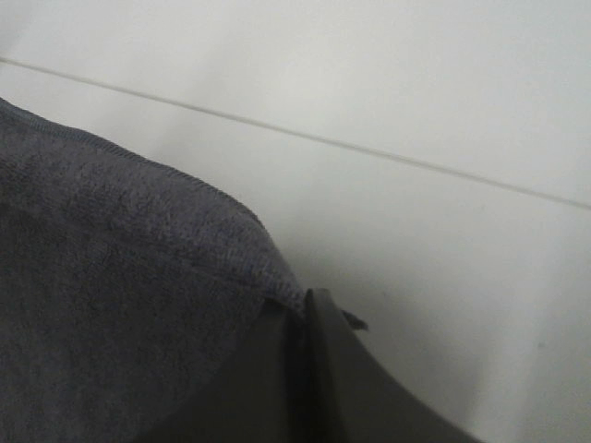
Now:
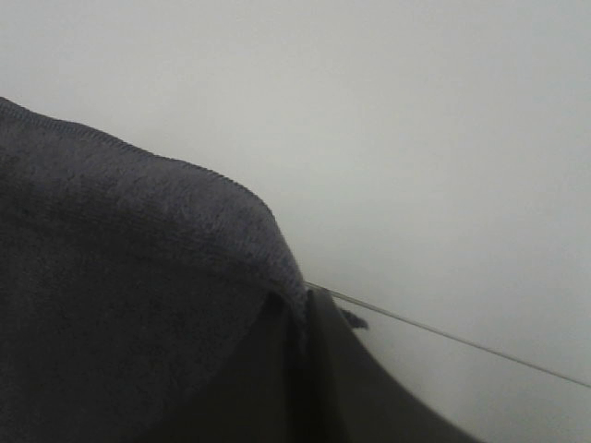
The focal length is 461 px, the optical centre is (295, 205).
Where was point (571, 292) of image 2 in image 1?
out of view
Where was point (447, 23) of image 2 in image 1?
out of view
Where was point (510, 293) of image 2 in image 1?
out of view
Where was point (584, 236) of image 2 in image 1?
out of view
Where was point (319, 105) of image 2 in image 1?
out of view
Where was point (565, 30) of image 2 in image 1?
out of view
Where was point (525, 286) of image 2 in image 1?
out of view
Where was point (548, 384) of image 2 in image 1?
out of view
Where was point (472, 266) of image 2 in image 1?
[574, 125]
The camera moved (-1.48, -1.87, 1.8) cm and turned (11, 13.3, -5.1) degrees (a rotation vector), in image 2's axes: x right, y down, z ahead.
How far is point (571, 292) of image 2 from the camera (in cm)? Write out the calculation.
Match in image 1: out of view, so can't triangulate
Estimated depth ≈ 30.2 cm
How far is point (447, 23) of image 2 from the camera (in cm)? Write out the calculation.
Match in image 1: out of view, so can't triangulate
Estimated depth ≈ 48.2 cm
